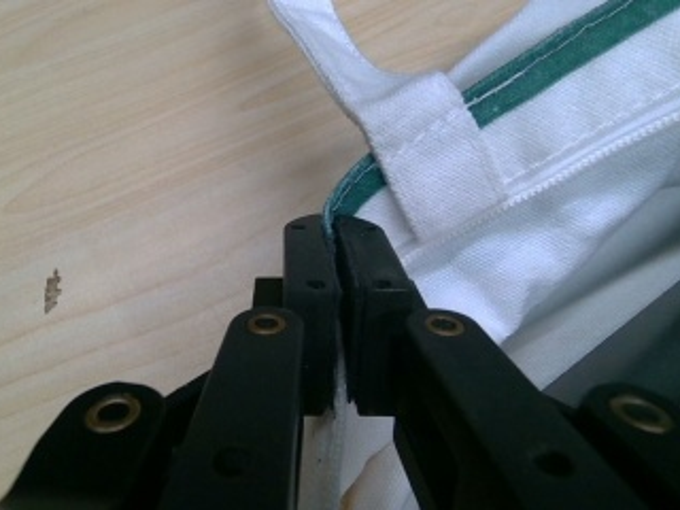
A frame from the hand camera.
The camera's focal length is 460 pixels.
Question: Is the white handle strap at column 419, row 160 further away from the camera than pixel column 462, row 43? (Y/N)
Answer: N

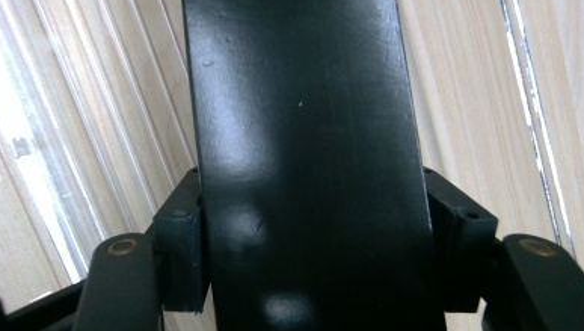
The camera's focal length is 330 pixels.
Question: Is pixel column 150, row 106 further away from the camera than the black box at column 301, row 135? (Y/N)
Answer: Y

